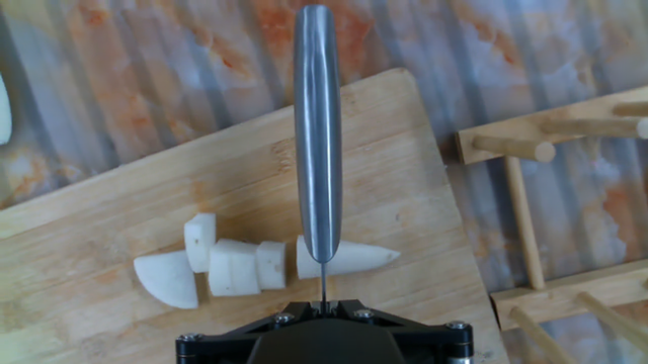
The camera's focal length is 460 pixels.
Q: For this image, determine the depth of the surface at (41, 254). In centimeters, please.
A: 30.7
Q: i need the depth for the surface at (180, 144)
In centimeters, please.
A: 31.0
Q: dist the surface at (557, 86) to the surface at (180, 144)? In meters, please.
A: 0.252
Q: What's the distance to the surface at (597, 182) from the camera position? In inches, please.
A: 12.1
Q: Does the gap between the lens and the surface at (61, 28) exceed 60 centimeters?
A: no
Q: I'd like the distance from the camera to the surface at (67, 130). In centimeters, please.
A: 31.1
